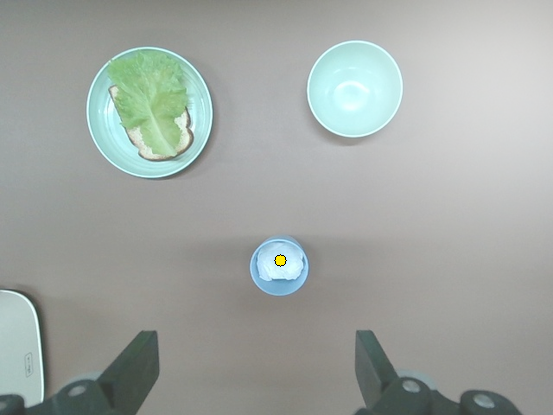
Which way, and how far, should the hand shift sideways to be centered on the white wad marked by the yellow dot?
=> right: 0.5 inches
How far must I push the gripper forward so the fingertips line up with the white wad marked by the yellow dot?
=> 13.0 inches
